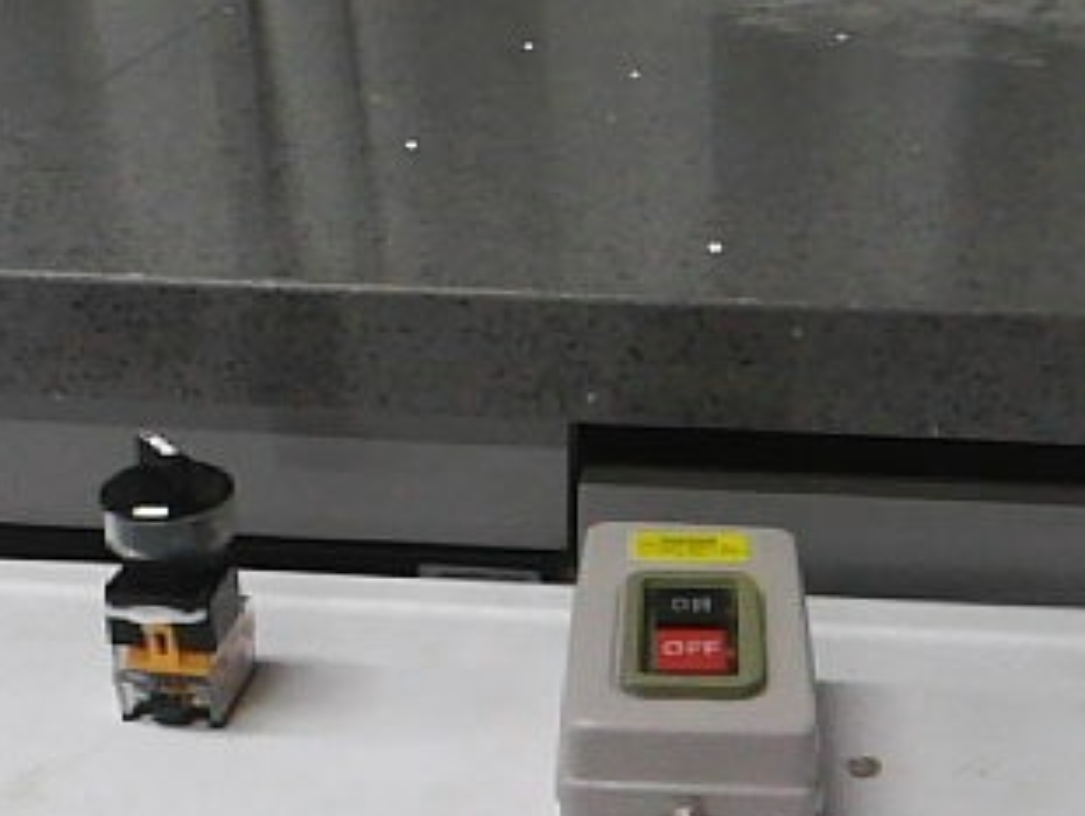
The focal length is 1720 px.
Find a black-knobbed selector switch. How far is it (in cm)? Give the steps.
Position in the image: (173, 635)
Edge pixels: (164, 437), (188, 723)
Span in pixels = sqrt((188 - 164)^2 + (723 - 437)^2) = 287 px
Real span ≈ 7.8 cm
Depth = focal length * real span / span in pixels = 1720 * 7.8 / 287 = 46.7 cm
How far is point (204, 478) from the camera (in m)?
0.46
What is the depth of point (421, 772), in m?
0.45
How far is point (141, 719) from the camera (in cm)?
47.0
